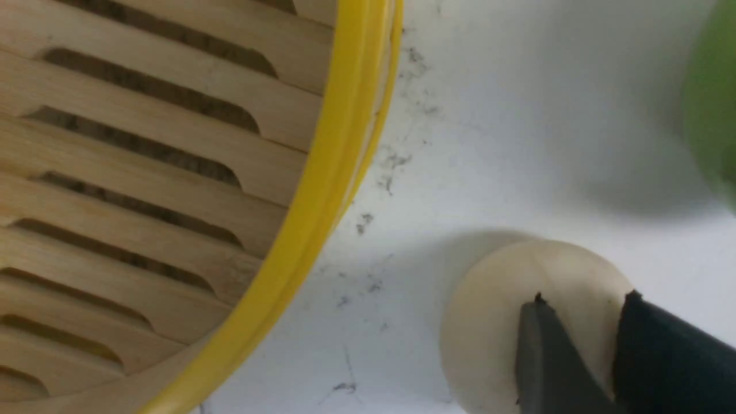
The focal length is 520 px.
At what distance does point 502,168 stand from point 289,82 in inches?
2.47

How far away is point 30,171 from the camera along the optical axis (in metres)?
0.12

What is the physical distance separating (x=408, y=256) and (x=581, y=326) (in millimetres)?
50

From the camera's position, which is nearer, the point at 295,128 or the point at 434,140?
the point at 295,128

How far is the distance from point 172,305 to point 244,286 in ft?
0.06

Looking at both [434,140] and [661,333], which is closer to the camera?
[661,333]

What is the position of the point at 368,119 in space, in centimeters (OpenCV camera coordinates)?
(-0.2, -1.6, 8.3)

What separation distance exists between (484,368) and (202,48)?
100 millimetres

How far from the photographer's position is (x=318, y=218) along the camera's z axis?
8.4 cm

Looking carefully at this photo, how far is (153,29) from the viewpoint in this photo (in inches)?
4.68

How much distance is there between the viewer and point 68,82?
0.393 feet

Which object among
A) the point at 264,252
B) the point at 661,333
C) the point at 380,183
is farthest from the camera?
the point at 380,183

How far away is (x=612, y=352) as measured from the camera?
0.397 feet

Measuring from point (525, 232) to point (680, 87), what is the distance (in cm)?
5.4

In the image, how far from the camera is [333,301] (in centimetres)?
15.6

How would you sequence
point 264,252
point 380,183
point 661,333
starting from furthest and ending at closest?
1. point 380,183
2. point 264,252
3. point 661,333

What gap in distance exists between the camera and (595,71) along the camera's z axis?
136mm

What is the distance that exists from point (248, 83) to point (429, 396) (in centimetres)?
10.7

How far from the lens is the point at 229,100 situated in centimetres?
11.8

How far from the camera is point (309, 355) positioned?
0.529ft

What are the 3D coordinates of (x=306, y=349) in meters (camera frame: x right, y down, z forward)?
(-0.022, 0.041, 0.161)

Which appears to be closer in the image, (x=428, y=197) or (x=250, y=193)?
(x=250, y=193)

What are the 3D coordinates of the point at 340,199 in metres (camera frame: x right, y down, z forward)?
(-0.006, -0.003, 0.087)
